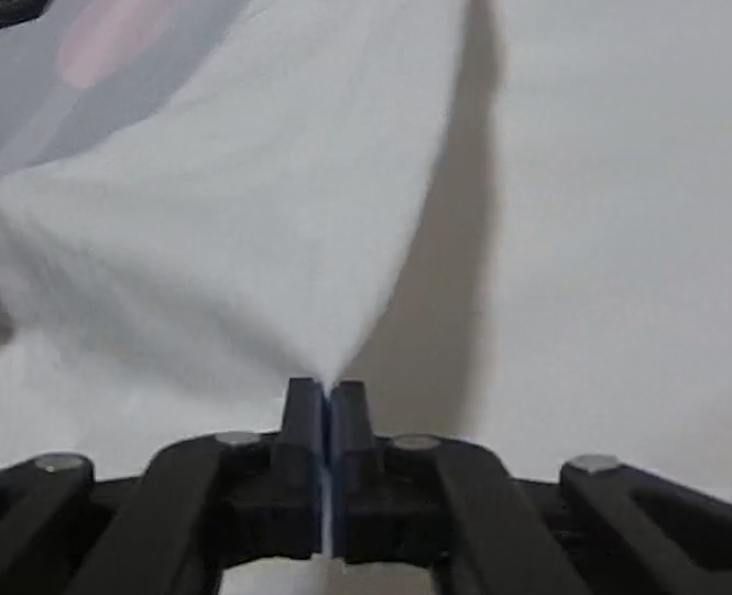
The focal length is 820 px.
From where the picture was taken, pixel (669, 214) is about 18.2 centimeters away.
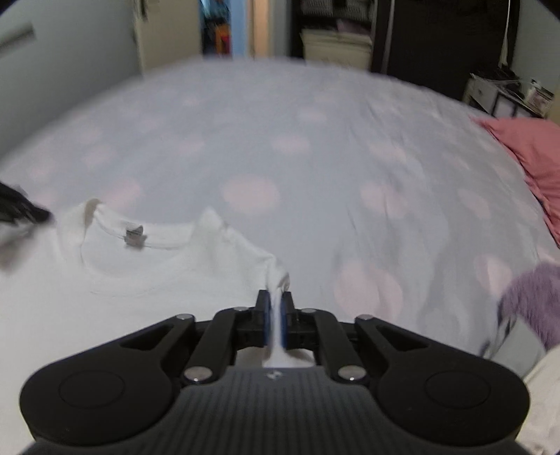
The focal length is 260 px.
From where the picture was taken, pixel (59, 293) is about 15.8 centimeters away.
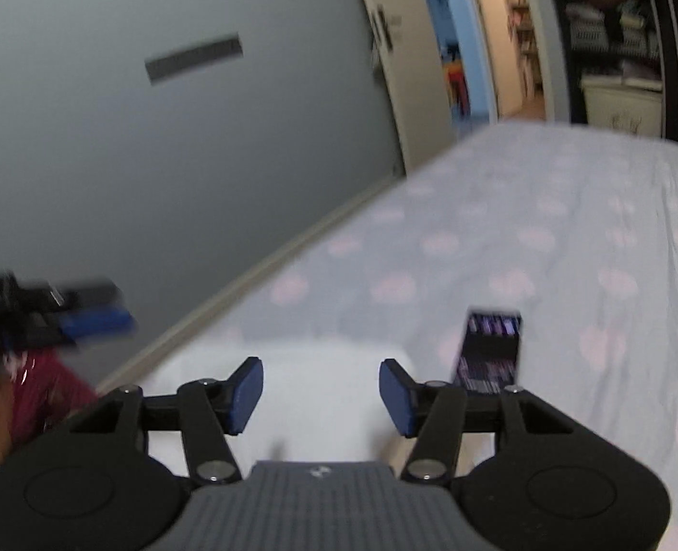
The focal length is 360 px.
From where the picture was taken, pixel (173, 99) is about 109.4 centimeters away.
